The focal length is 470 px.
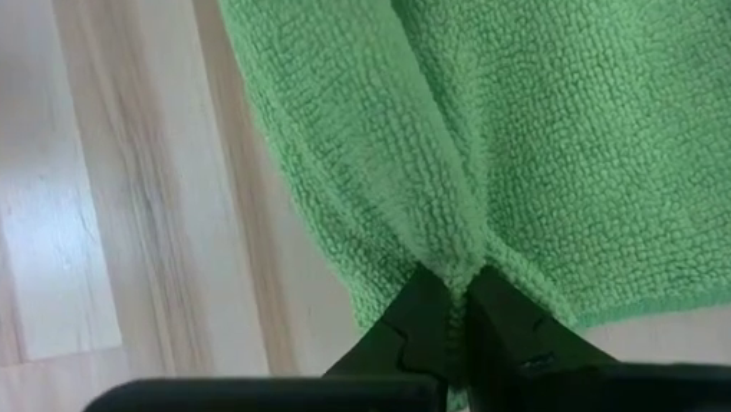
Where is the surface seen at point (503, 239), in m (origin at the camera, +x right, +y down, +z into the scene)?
(0.032, 0.008, 0.107)

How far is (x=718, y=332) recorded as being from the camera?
0.341 ft

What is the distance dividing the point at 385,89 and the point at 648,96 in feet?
0.20

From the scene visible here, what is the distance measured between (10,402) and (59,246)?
0.05 m

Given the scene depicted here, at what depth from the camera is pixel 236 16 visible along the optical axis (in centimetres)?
11.0

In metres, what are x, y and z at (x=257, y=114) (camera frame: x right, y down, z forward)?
(-0.026, -0.022, 0.114)

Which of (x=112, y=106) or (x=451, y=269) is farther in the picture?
(x=112, y=106)

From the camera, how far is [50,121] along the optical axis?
13.2cm

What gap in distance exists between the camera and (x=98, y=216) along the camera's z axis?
131 mm

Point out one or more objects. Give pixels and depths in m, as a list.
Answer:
- green towel [455, 247]: 0.098 m

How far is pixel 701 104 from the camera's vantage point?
0.339 feet

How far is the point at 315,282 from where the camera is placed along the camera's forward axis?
0.12m

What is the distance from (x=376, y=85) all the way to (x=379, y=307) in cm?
5.0

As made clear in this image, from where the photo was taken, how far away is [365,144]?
4.04 inches

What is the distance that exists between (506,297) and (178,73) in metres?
0.10

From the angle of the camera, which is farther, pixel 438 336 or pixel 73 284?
pixel 73 284

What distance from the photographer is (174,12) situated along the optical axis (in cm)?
12.2

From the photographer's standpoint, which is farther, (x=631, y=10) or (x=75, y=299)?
(x=75, y=299)
